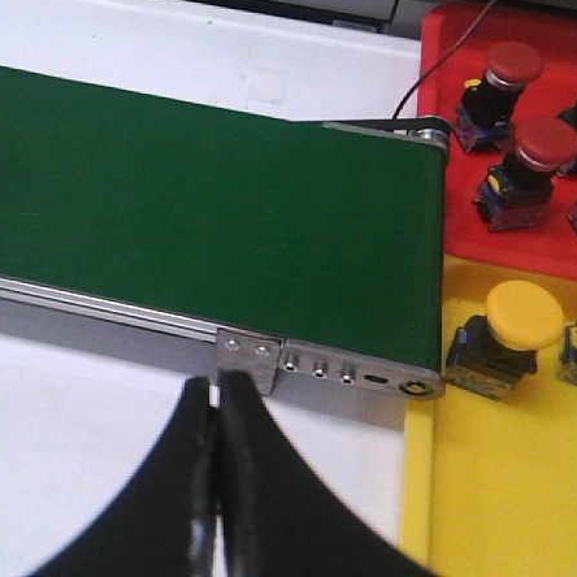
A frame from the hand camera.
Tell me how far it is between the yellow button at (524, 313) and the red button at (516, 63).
191 millimeters
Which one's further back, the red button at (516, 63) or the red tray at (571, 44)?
the red tray
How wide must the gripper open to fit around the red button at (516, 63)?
35 millimeters
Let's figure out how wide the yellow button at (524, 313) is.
36 millimeters
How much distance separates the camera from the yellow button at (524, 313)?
316 millimeters
